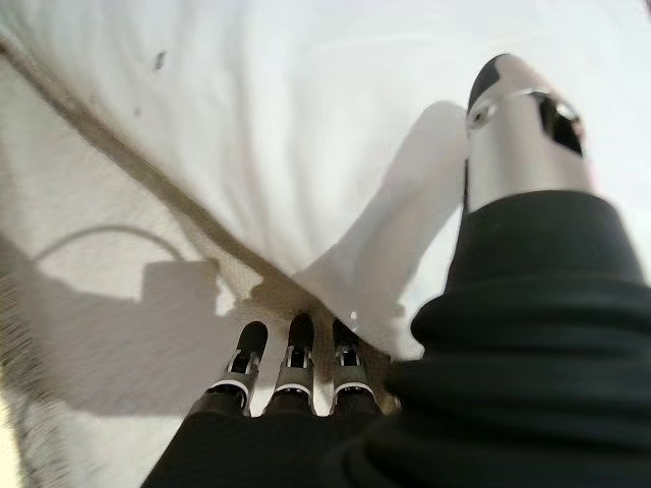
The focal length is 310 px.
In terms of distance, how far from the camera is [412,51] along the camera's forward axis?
0.131 m

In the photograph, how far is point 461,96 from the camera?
0.422 feet

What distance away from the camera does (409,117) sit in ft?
0.420

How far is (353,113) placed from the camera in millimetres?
129

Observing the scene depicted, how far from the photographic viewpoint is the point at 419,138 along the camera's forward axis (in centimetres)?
12.7

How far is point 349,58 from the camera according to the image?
12.9cm

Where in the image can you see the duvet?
(305,122)
